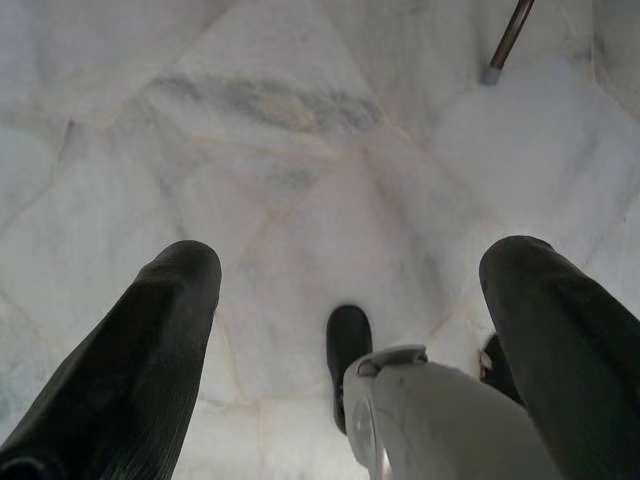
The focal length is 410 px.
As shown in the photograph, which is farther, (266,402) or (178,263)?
(266,402)

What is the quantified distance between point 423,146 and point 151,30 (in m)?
0.483

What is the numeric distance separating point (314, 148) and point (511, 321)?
580 mm

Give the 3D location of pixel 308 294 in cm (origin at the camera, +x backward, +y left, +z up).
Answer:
(-62.2, 2.2, -8.2)

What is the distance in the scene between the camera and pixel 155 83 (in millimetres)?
650

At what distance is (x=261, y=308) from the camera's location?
2.030 ft

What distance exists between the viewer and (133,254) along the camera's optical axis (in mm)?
627

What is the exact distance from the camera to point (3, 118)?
645 mm

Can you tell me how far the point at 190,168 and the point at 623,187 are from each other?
70.1 cm

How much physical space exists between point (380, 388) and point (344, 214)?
0.370 m

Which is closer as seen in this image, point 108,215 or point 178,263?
point 178,263

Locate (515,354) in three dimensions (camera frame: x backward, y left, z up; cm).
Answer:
(-8.6, -4.1, -2.4)

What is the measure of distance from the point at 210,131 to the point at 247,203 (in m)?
0.132

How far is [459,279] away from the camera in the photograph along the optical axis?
0.636 meters

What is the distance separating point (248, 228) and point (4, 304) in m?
0.394

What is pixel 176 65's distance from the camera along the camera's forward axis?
2.141 feet

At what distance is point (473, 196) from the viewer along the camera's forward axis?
2.114 ft

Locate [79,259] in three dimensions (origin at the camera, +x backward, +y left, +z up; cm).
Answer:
(-62.7, 37.9, -2.8)

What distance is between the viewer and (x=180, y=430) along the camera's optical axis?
0.076 metres

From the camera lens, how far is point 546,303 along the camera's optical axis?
0.075 m

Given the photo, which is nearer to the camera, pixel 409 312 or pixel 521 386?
pixel 521 386
